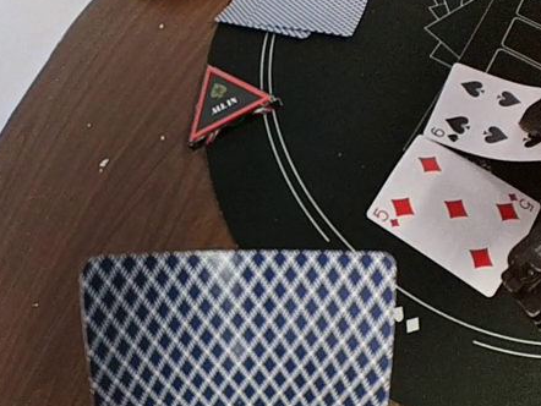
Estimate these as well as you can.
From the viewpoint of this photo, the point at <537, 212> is 19.9 centimeters away.
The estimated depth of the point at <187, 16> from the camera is 33.5 centimeters.
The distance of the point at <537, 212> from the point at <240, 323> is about 20.5 centimeters.
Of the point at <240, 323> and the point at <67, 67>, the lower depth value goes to the point at <240, 323>.
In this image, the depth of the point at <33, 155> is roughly 34.0 centimeters.
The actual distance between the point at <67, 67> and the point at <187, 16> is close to 14.0 centimeters.
